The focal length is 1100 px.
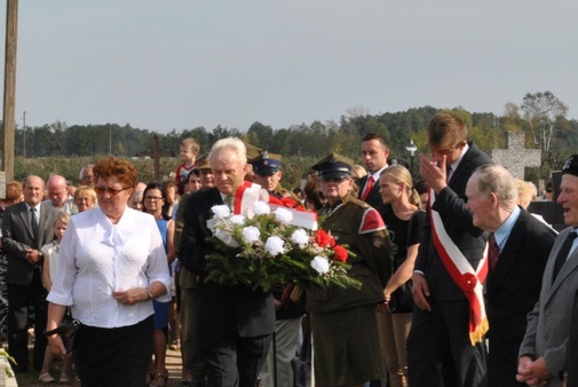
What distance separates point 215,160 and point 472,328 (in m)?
2.08

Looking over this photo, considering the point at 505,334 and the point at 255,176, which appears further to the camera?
the point at 255,176

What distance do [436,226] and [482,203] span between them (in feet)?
3.58

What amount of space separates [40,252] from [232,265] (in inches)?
235

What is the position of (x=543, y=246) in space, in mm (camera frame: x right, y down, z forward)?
(1504, 315, 6500)

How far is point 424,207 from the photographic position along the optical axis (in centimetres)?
993

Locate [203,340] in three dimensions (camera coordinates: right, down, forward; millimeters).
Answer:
(-578, 990, 7379)

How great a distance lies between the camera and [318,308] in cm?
850

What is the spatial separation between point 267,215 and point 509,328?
1.83 m

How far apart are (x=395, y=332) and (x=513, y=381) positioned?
2.64 m

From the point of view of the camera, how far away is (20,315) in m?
12.8

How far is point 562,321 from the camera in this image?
5438 mm

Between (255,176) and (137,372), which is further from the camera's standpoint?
(255,176)

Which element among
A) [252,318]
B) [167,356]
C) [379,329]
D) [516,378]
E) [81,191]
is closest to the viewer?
[516,378]

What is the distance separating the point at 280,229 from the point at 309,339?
4188mm

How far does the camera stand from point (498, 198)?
650 centimetres

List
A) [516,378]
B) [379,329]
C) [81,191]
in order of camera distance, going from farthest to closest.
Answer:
[81,191] > [379,329] > [516,378]

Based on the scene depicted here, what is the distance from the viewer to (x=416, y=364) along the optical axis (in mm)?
7727

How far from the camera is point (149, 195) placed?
1189cm

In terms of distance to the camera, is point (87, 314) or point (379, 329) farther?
point (379, 329)

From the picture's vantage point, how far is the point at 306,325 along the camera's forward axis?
1118 cm

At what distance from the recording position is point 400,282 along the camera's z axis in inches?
337

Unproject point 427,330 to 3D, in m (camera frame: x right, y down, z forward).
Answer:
(0.98, 0.96, 7.74)
